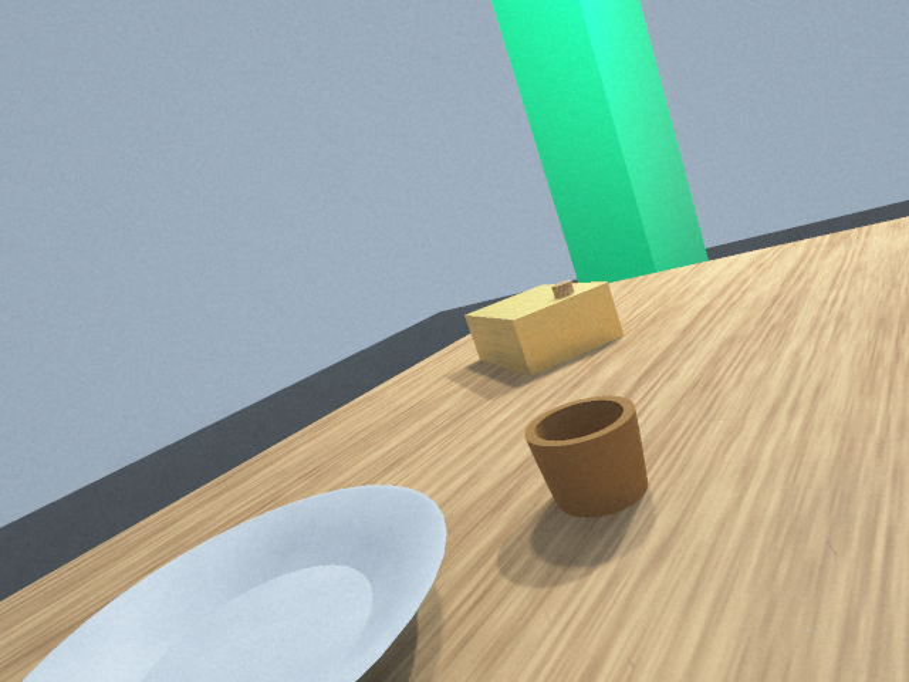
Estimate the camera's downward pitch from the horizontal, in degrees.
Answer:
10 deg
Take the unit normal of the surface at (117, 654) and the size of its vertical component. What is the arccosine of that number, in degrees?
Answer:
31 deg
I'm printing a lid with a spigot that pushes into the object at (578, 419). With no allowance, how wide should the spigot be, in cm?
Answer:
3.9 centimeters
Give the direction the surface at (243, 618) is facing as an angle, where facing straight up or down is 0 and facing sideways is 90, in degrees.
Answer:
0 deg
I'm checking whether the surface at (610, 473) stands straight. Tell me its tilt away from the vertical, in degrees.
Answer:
7 deg
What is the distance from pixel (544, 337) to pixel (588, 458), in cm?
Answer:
24.8 centimeters
